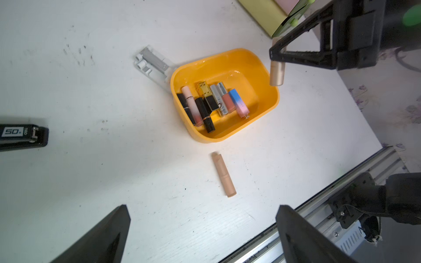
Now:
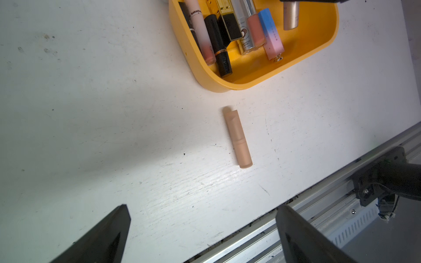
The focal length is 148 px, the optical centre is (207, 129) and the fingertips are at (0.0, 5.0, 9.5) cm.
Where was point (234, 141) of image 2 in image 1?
[221, 176]
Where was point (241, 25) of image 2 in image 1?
[218, 101]
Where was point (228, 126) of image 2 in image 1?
[216, 166]
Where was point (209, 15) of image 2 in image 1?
[198, 98]
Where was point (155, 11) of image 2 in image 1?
[164, 98]
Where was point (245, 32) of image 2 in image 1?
[221, 105]
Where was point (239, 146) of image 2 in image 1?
[225, 179]
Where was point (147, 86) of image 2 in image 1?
[159, 143]
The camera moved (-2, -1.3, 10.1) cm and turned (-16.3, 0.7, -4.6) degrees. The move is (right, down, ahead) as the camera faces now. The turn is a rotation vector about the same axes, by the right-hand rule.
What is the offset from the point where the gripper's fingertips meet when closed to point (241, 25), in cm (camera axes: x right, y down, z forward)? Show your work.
Match in image 1: (218, 101)
Lens distortion: small, but non-square pixels can throw off triangulation
Depth: about 21.7 cm
Right of the camera: about 5.0 cm
Down from the camera: about -14.3 cm
From the fingertips = (right, down, depth) - fingertips = (5.0, -14.3, 21.7) - (0.0, 5.0, 9.5) = (5.0, -19.3, 12.2) cm
If I closed now, would that point be between the fingertips? no
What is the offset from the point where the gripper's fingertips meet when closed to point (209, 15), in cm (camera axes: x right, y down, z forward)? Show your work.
Match in image 1: (198, 98)
Lens distortion: small, but non-square pixels can throw off triangulation
Depth: about 20.5 cm
Right of the camera: about 0.3 cm
Down from the camera: about -14.8 cm
From the fingertips = (right, down, depth) - fingertips = (0.3, -14.8, 20.5) - (0.0, 5.0, 9.5) = (0.3, -19.8, 11.0) cm
If I closed now, would that point be between the fingertips? no
